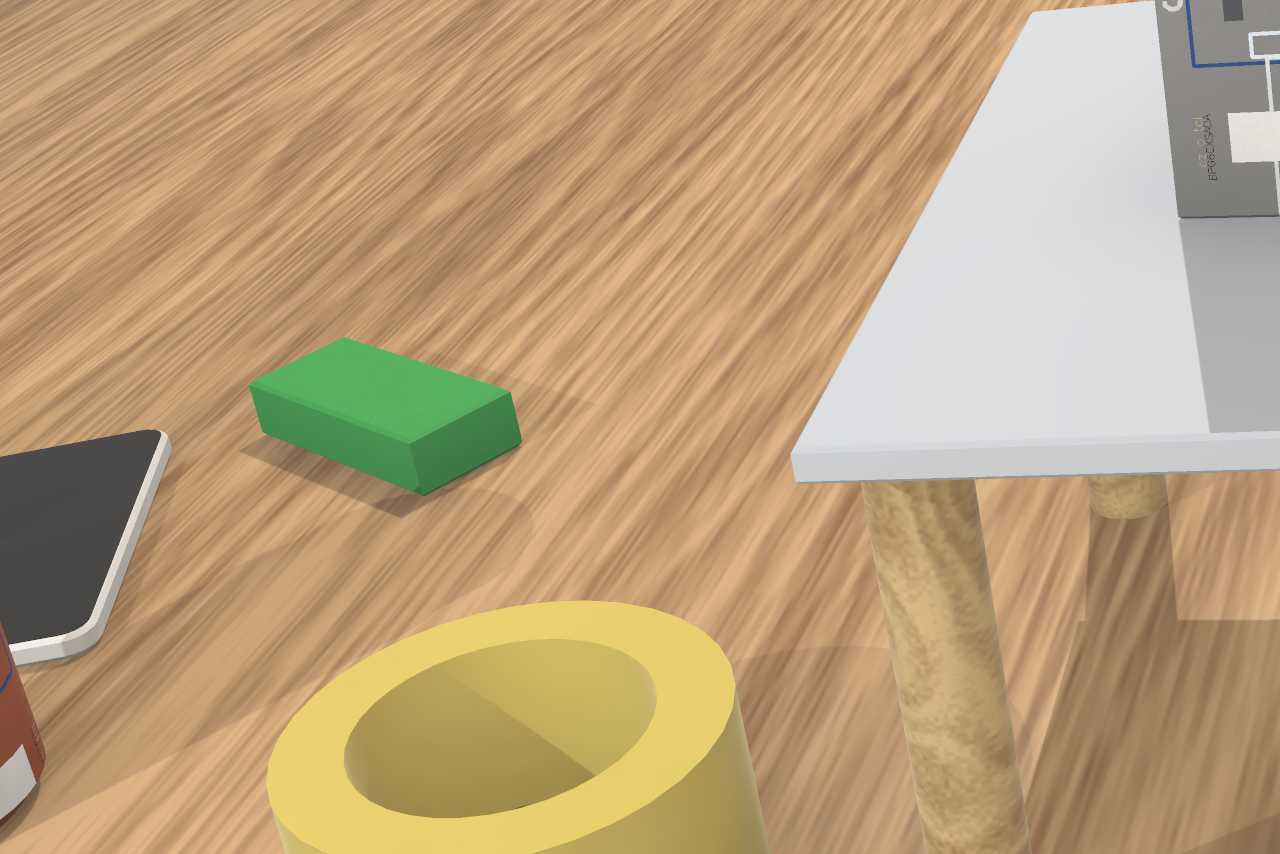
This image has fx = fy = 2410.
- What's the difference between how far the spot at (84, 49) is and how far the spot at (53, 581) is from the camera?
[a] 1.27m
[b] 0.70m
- b
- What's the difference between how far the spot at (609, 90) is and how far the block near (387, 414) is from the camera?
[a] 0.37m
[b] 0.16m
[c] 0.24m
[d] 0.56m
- a
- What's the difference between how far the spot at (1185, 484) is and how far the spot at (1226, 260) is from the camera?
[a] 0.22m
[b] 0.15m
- a
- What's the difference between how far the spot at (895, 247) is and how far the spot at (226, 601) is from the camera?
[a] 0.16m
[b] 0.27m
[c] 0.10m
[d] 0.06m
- a
